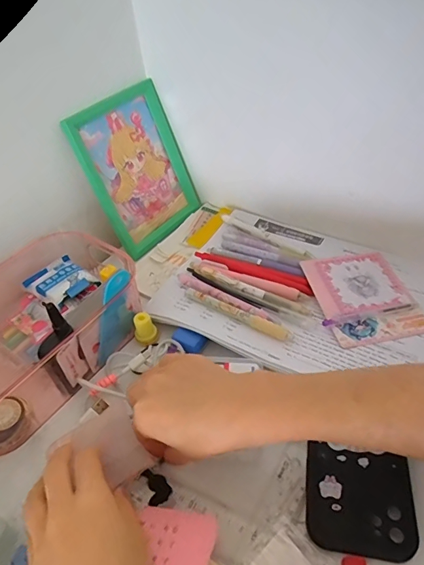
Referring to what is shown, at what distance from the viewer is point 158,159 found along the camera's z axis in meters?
0.553

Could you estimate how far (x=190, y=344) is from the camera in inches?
16.13

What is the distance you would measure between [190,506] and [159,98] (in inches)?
17.91

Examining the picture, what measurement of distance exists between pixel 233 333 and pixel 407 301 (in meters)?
0.183

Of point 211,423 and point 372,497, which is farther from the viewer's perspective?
point 372,497

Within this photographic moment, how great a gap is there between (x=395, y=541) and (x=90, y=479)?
0.212 meters

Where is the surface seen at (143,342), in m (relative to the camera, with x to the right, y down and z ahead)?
(-0.071, 0.062, 0.434)

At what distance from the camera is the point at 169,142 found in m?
0.555

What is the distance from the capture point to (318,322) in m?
0.416

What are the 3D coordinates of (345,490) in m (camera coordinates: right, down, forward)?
(0.099, 0.155, 0.312)

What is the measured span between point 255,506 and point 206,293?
0.674 ft

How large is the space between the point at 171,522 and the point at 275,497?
0.083m

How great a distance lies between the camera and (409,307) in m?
0.425

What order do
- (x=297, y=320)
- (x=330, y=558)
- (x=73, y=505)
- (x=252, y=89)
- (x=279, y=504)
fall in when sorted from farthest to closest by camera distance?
(x=252, y=89) → (x=297, y=320) → (x=279, y=504) → (x=330, y=558) → (x=73, y=505)

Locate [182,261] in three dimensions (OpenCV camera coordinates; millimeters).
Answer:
(-36, -27, 527)

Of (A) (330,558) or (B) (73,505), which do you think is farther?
(A) (330,558)

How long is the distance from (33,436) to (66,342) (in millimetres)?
91

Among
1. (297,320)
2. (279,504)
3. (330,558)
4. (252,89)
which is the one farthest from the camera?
(252,89)

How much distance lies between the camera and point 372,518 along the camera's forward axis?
29.9 cm

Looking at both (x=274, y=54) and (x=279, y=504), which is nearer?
(x=279, y=504)

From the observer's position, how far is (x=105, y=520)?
0.836 ft

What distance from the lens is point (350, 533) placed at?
0.294 metres

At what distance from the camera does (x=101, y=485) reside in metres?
0.271
